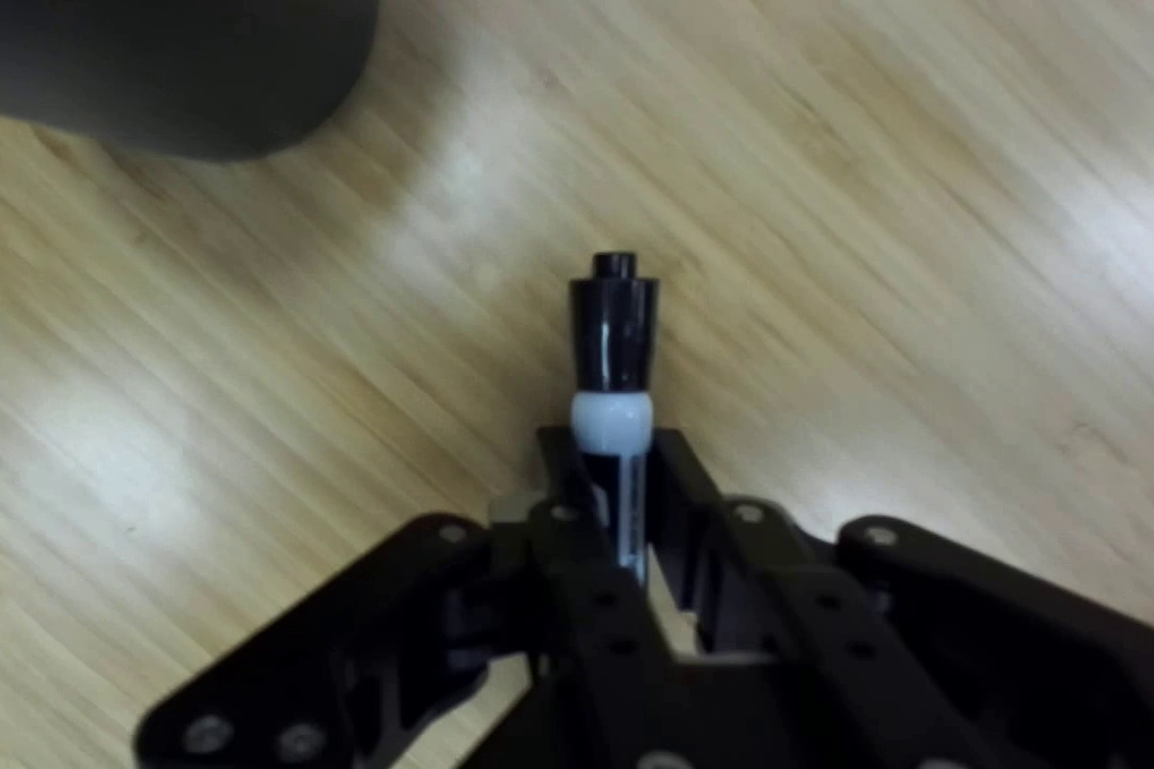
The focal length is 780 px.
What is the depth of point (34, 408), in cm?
18.4
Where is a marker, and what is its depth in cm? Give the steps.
Location: (613, 297)
Opposite edges: (571, 418), (652, 418)
Span in pixels = 652 − 571 = 81 px
True span ≈ 1.6 cm
Depth = focal length × true span ÷ span in pixels = 780 × 1.6 ÷ 81 = 15.4 cm
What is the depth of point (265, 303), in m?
0.178
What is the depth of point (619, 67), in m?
0.167
